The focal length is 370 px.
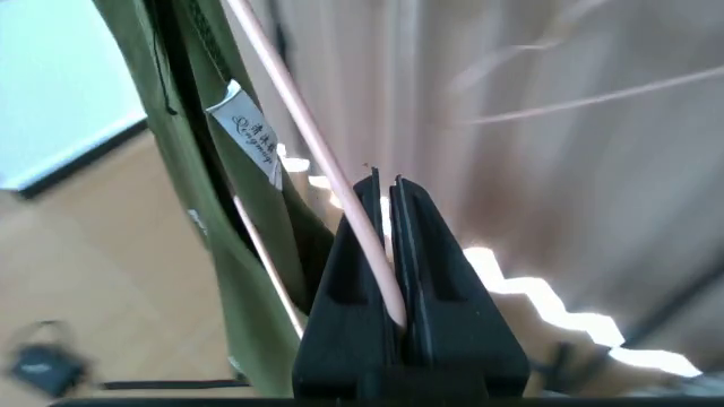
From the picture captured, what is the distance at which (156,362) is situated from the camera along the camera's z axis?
111.6cm

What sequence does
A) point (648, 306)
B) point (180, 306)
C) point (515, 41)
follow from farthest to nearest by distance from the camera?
point (180, 306) → point (648, 306) → point (515, 41)

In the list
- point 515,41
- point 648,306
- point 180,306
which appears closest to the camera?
point 515,41

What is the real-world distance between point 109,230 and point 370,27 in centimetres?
131.9

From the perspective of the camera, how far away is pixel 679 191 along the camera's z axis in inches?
24.04

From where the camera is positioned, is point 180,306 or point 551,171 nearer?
point 551,171

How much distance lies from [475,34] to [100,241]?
4.910ft

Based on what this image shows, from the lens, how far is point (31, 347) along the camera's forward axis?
114.5 cm

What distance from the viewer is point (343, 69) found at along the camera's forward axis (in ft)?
2.691

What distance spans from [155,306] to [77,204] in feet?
2.247

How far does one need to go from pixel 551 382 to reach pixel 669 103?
0.713m

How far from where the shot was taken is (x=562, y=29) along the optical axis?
0.532m

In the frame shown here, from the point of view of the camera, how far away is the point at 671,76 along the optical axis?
0.504 metres

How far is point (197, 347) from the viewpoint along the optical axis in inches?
44.29

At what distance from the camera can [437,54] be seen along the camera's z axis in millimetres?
667

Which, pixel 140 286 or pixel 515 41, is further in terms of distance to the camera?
pixel 140 286

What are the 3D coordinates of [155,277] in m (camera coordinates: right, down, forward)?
(-0.717, 0.256, 1.291)

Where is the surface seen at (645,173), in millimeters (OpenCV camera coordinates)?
(478, -52, 620)

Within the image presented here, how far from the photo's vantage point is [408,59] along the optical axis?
708mm

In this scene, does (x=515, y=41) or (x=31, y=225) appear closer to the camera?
(x=515, y=41)

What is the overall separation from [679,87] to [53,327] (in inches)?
67.86

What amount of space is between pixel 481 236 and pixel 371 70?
0.520 meters

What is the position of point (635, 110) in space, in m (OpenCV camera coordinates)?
(0.416, -0.143, 0.559)
